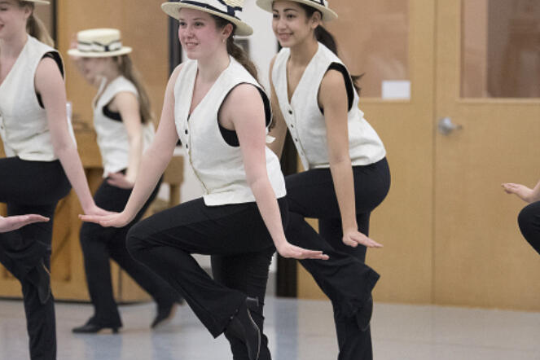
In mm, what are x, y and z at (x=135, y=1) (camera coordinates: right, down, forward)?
(-853, -1135, 16194)

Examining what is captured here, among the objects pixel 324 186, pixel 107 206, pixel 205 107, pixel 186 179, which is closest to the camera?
pixel 205 107

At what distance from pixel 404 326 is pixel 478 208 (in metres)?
1.48

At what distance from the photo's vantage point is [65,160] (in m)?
9.18

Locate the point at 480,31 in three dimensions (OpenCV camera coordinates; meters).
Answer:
(1.23, -0.87, 14.94)

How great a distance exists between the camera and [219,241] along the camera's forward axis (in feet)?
24.1

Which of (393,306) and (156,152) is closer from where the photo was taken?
(156,152)

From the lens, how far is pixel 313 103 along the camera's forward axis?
28.1 feet

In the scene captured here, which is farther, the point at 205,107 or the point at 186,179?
the point at 186,179

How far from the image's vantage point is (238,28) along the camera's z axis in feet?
24.9

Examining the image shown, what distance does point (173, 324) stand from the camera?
541 inches

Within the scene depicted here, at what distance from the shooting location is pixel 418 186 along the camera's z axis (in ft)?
49.8

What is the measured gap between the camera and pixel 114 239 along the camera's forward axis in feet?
43.6

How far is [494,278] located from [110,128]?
2.85 metres

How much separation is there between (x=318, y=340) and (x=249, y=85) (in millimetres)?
5563

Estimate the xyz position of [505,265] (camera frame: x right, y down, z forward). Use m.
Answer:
(1.37, 0.49, 14.85)

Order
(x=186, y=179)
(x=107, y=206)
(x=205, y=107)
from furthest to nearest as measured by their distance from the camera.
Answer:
1. (x=186, y=179)
2. (x=107, y=206)
3. (x=205, y=107)

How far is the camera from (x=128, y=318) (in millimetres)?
14148

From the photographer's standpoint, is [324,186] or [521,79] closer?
[324,186]

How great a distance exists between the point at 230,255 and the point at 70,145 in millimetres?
1806

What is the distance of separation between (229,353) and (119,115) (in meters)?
1.81

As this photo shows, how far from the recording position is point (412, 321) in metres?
14.0

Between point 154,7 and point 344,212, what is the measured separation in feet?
25.8
